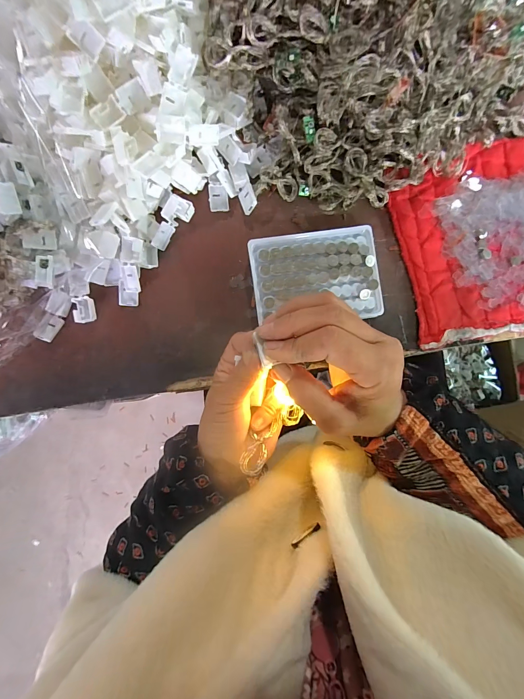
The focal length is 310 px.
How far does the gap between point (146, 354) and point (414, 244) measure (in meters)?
0.32

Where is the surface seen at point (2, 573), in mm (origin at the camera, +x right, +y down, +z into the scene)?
(-874, 753, 1033)

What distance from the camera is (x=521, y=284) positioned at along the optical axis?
0.34m

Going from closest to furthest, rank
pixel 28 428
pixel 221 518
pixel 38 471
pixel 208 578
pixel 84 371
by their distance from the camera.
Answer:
1. pixel 208 578
2. pixel 221 518
3. pixel 84 371
4. pixel 28 428
5. pixel 38 471

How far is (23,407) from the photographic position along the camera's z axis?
0.33 metres

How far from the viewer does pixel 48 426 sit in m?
1.02

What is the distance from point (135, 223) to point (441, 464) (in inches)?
13.86

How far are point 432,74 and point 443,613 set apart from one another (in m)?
0.40

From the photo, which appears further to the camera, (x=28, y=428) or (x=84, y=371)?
(x=28, y=428)

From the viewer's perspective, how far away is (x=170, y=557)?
8.07 inches

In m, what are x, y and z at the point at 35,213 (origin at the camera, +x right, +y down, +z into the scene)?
(-0.217, -0.130, 0.294)

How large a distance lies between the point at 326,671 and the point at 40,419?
109.4 centimetres

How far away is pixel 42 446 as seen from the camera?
1034 mm

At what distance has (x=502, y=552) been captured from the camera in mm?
190

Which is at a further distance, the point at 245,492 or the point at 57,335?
the point at 57,335

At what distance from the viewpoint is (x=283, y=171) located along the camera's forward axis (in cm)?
32.6

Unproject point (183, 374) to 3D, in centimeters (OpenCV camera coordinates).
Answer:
(-8.5, 2.7, 33.4)

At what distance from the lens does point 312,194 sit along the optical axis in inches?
12.90

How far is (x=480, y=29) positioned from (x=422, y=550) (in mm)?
394

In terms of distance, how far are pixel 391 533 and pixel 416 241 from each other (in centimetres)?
28.7

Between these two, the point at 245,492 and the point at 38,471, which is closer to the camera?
the point at 245,492

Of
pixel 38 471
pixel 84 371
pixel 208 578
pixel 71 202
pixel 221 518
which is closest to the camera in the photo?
pixel 208 578

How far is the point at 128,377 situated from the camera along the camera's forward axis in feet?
1.09
